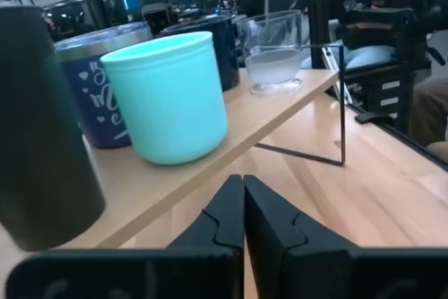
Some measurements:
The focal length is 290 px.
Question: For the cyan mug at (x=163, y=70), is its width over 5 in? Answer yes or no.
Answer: No

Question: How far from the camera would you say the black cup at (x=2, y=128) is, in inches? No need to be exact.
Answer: Around 6 in

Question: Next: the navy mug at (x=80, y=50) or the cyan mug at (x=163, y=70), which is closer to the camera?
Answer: The cyan mug

